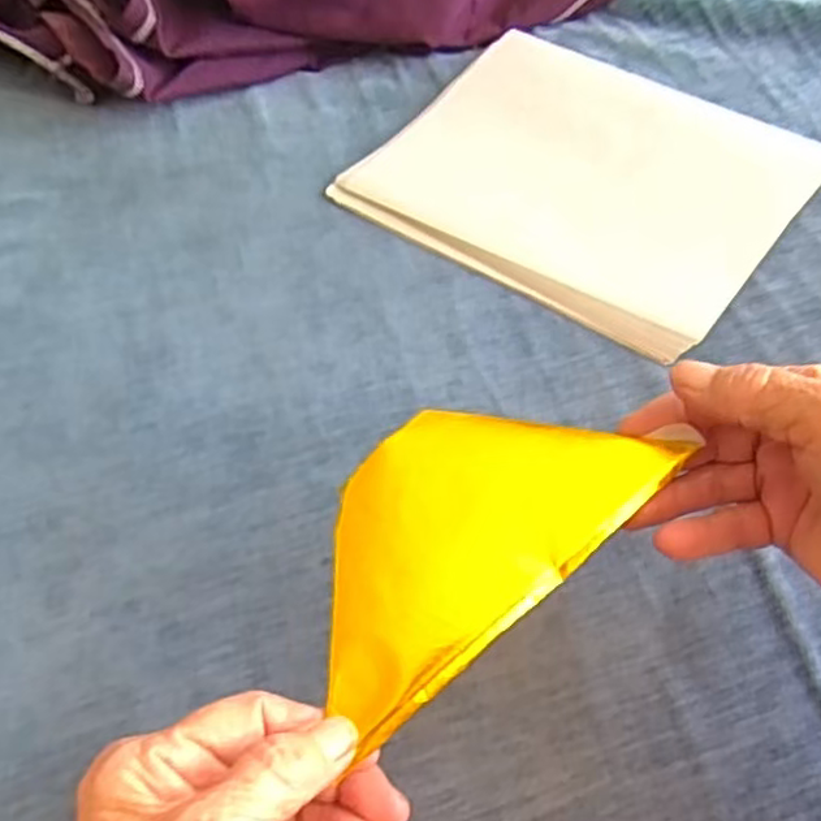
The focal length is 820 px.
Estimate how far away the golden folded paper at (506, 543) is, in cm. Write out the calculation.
Endpoints: (355, 752), (694, 444)
True size ≈ 16.9 cm
Apparent size = √((694 − 355)² + (752 − 444)²) = 458 px
Distance = focal length × true size / apparent size = 820 × 16.9 / 458 = 30.3 cm
